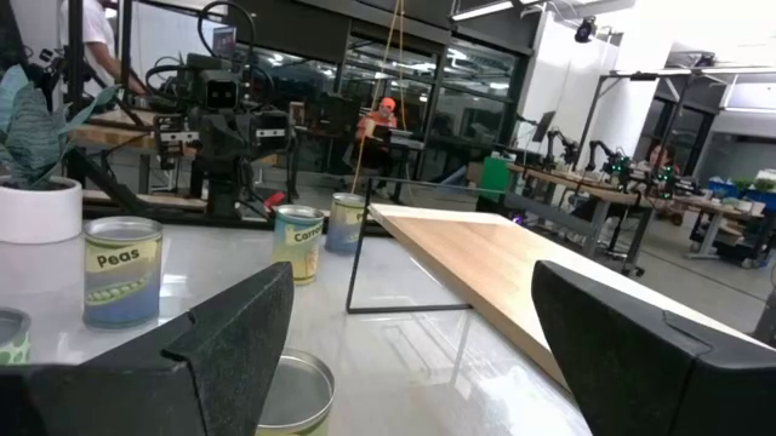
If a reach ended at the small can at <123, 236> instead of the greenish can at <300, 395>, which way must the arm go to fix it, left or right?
right
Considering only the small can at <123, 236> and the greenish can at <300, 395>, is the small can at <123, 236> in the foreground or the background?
the background
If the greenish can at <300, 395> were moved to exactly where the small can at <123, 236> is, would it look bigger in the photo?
no
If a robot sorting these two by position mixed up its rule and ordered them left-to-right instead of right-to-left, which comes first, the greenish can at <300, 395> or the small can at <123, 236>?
the small can
